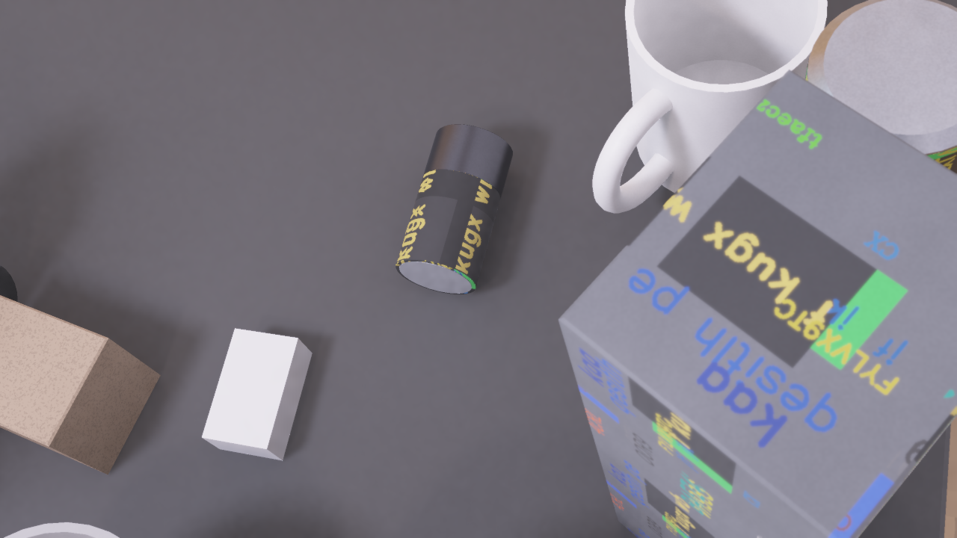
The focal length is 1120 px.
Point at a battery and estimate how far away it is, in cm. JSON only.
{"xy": [454, 209], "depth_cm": 43.6}
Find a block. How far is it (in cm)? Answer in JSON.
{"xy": [258, 394], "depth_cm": 43.5}
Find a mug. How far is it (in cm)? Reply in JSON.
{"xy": [690, 105], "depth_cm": 39.0}
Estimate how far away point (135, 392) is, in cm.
45.1
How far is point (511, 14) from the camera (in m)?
0.507
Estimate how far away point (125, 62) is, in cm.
53.3
